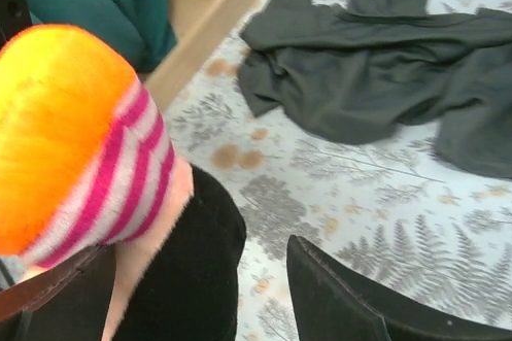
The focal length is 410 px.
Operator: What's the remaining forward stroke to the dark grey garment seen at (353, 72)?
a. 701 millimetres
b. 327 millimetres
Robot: b. 327 millimetres
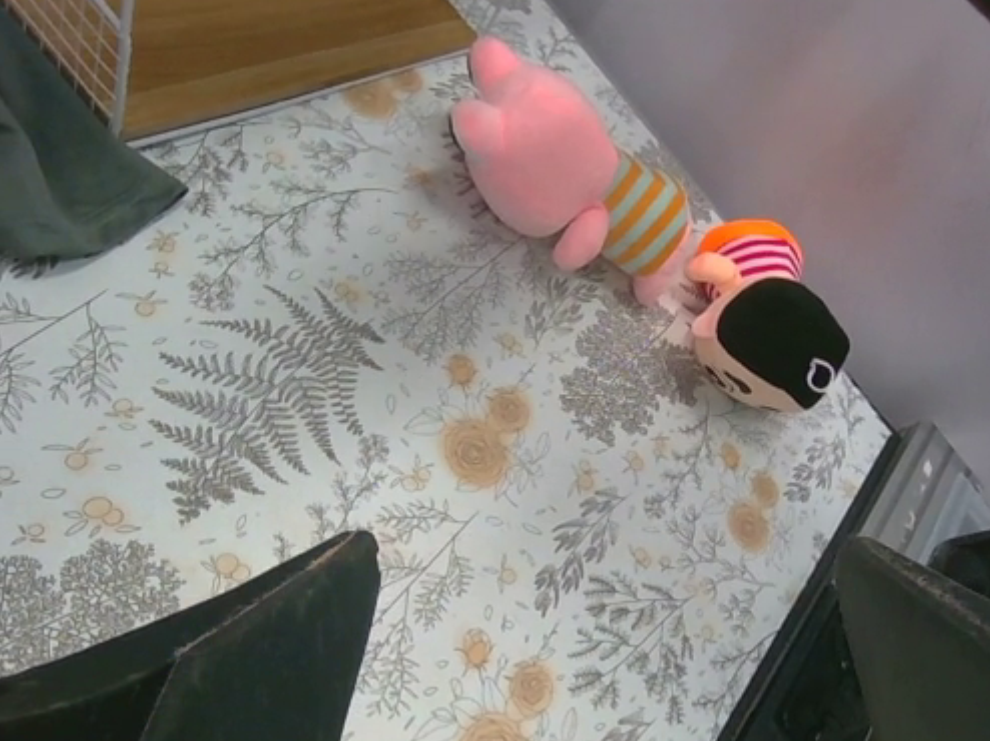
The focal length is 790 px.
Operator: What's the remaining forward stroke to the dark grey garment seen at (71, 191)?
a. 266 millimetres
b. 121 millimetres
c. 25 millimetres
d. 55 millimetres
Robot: a. 266 millimetres
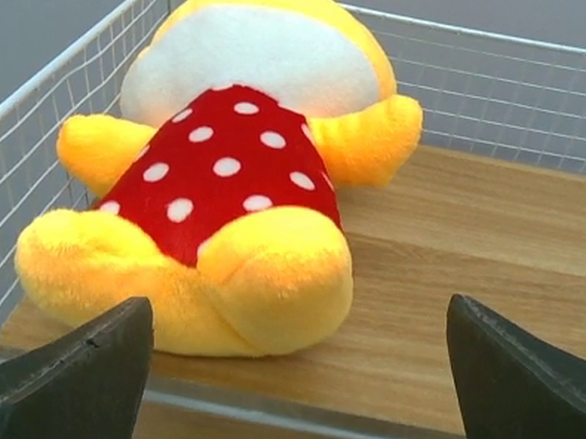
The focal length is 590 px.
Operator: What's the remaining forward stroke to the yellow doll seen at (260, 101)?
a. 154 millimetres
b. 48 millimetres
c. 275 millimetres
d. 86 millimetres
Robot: d. 86 millimetres
